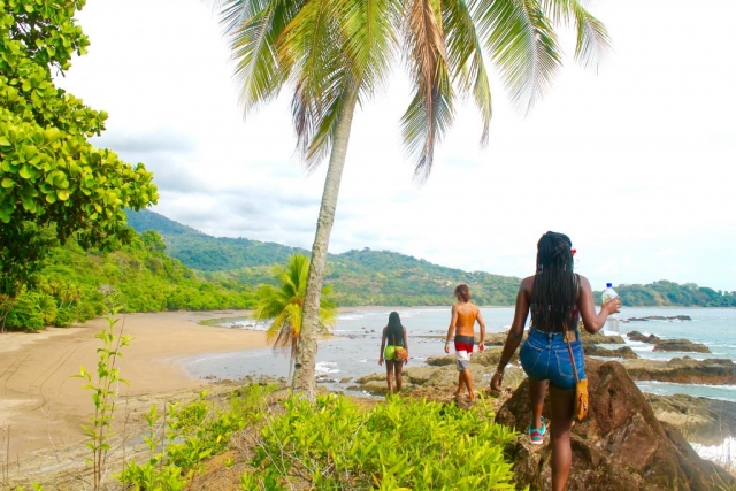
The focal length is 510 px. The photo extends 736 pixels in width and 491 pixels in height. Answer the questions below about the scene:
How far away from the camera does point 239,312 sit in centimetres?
6234

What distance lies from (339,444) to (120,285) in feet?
142

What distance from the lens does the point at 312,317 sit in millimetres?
7500

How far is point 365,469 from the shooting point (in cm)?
270

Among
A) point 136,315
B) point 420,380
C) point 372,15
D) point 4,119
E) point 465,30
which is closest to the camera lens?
point 4,119

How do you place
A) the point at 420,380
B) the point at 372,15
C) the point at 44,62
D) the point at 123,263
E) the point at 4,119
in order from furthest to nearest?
the point at 123,263
the point at 420,380
the point at 372,15
the point at 44,62
the point at 4,119

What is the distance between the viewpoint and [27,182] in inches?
145

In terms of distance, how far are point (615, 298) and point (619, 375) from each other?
3.30 feet

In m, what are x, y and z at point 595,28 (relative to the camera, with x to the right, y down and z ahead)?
(3.77, -3.61, 8.47)

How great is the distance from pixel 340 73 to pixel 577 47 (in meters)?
4.01

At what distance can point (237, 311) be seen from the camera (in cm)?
6262

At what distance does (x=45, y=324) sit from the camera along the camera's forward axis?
90.7 feet

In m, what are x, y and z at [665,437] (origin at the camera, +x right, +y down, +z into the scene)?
(2.26, 1.46, 3.88)

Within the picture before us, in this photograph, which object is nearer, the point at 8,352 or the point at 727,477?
the point at 727,477

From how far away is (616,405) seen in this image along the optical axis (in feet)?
13.2

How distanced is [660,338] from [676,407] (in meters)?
35.6

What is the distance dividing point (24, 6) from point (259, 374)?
63.1 feet

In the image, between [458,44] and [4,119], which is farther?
[458,44]

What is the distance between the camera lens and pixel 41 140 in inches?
150

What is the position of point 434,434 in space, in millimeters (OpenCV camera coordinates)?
(416, 1187, 3211)

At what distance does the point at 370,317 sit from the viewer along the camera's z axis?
75.2 meters

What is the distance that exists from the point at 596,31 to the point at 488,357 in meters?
16.9

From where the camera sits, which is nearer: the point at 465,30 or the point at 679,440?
the point at 679,440
